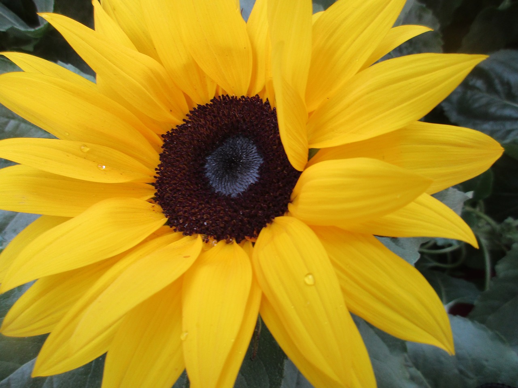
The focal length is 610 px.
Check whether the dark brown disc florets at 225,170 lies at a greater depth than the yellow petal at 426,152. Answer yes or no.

Yes

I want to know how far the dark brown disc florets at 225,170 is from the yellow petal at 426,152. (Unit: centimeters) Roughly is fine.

Around 9 cm

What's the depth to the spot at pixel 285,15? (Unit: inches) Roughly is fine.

Around 8 in

